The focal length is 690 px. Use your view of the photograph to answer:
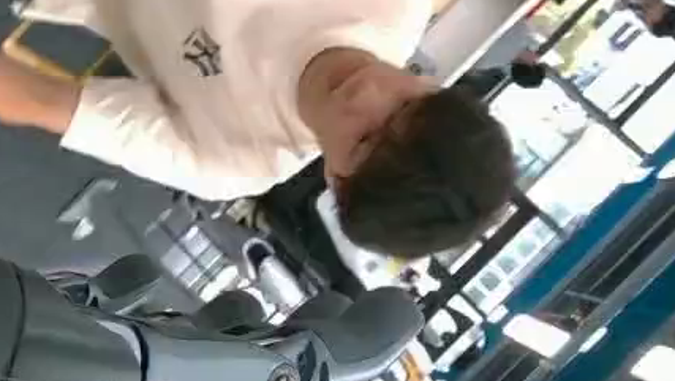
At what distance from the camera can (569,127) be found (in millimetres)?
5316

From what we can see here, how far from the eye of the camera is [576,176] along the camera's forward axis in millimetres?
5392

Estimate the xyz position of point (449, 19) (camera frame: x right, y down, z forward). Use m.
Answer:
(0.483, -0.756, 3.058)

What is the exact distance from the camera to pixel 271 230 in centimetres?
210.4

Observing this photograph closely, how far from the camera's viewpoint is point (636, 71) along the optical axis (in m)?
5.24

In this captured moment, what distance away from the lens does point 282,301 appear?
2129 millimetres

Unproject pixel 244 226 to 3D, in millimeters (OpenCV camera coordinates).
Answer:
(-294, 110, 2113)

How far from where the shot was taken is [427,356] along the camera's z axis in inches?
86.78

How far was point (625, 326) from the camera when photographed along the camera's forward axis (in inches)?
162.85

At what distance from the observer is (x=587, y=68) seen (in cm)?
523.9

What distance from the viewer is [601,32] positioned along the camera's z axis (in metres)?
5.18

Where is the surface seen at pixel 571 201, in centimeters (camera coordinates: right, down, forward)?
(171.0, 6.6, 542.3)
